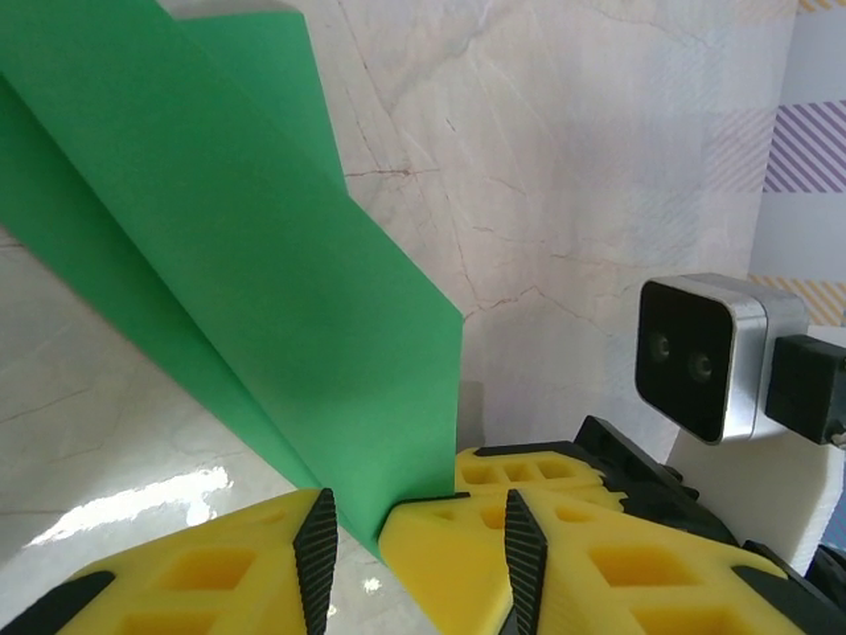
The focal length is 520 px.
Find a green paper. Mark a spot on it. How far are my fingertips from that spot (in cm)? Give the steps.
Where the fingertips would meet: at (419, 515), depth ≈ 9.3 cm
Green paper: at (336, 334), depth ≈ 11.1 cm
Ahead = object depth - fingertip depth = 11.1 - 9.3 = 1.8 cm
Right of the fingertips ≈ -1.8 cm
Down from the fingertips ≈ -3.2 cm
Distance = sqrt(ahead^2 + right^2 + down^2) = sqrt(1.8^2 + (-1.8)^2 + (-3.2)^2) = 4.1 cm
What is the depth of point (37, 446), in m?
0.09
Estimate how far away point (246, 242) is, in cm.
9.8
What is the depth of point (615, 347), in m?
0.28
